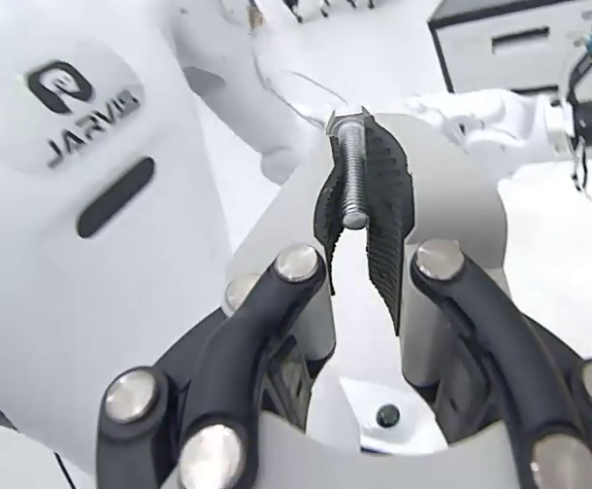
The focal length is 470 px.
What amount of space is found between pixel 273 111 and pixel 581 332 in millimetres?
463

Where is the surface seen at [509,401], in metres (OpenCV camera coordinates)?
(0.030, 0.023, 0.067)

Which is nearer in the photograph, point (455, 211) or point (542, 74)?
point (455, 211)

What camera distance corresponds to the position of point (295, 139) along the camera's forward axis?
602mm

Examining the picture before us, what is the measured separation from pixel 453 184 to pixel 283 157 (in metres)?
0.53

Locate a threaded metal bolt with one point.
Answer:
[352, 183]

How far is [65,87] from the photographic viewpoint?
0.965ft

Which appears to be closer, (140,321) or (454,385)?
(454,385)

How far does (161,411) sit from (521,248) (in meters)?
0.69

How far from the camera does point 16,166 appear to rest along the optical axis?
280 mm

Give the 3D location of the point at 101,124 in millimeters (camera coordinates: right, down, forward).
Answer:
(-122, -74, 309)

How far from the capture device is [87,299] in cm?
33.7

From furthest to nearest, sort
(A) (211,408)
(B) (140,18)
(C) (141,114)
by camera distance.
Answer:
1. (B) (140,18)
2. (C) (141,114)
3. (A) (211,408)

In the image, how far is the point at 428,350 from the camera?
93mm

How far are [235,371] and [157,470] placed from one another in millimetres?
15

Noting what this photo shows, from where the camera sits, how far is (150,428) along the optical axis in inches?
3.03

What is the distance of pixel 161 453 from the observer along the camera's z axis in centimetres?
7.6

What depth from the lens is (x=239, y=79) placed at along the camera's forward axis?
52.4 cm
